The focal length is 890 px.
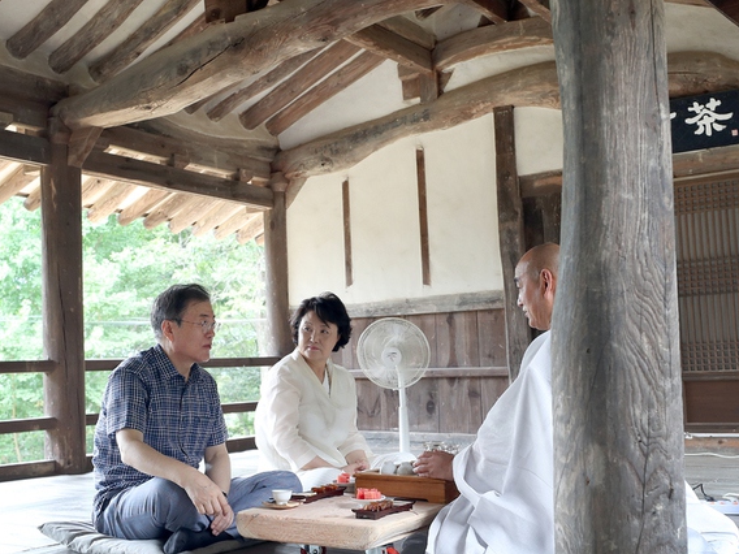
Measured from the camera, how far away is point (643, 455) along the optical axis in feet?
6.46

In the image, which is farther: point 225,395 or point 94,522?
point 225,395

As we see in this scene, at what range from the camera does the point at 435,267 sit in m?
8.31

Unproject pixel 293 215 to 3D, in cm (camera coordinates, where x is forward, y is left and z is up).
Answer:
(934, 80, 65)

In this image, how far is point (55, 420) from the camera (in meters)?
6.64

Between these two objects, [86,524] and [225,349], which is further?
[225,349]

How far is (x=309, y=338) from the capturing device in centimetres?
410

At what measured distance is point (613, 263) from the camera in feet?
6.53

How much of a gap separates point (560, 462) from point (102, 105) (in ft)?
16.8

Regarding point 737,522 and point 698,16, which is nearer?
point 737,522

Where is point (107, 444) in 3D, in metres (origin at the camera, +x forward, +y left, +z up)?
(3.47, 1.01, -0.64)

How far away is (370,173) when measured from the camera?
8.80m

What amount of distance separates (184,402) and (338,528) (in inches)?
35.6

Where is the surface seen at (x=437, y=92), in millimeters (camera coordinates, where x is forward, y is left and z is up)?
(7973, -614, 1657)

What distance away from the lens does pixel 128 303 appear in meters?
18.2

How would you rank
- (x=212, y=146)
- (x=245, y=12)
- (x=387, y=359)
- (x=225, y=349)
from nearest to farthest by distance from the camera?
(x=387, y=359)
(x=245, y=12)
(x=212, y=146)
(x=225, y=349)

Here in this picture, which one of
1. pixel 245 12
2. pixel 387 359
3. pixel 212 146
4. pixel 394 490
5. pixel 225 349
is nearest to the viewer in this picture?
pixel 394 490

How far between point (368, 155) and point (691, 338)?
11.3ft

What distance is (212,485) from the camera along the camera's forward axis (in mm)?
3081

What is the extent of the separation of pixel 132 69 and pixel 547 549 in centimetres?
465

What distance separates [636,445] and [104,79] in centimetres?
609

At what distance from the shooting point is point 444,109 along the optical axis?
310 inches

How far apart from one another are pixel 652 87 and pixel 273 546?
2468 millimetres
